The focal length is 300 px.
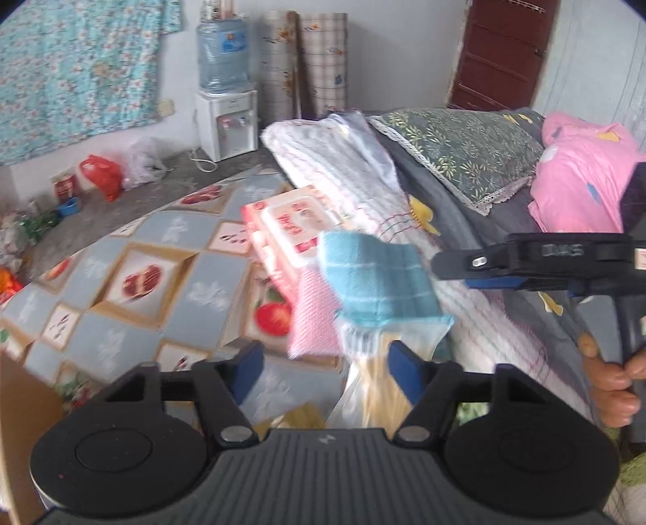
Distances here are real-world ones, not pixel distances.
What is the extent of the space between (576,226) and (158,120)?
5.795 ft

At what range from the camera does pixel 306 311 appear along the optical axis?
0.881 ft

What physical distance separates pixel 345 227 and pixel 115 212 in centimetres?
141.2

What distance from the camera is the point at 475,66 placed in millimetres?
1848

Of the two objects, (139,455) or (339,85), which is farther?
(339,85)

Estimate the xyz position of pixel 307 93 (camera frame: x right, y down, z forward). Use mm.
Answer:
(-112, -1072, 1543)

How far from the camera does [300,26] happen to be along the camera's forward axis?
120.4 cm

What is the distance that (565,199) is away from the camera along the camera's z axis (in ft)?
1.253

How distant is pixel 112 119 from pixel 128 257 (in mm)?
1347

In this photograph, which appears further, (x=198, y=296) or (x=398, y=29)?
(x=398, y=29)

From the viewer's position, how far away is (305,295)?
0.900 feet

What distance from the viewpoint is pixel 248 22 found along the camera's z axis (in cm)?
107.6

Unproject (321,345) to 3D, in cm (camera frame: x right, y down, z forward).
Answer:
(-0.4, 5.9, 26.1)

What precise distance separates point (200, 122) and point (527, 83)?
90.54 inches

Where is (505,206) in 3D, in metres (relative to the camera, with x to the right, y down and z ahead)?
(0.325, -0.130, 0.472)

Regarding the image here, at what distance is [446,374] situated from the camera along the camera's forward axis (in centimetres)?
9.1

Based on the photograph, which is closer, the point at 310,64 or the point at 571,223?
the point at 571,223

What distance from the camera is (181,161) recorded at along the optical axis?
147.5 centimetres

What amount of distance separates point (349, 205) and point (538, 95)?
232.6 cm

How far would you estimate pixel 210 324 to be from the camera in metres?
0.309

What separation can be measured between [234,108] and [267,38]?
428 millimetres

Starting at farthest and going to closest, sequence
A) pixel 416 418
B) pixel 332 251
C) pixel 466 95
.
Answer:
pixel 466 95 → pixel 332 251 → pixel 416 418

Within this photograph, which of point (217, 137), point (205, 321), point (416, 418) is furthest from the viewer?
point (217, 137)
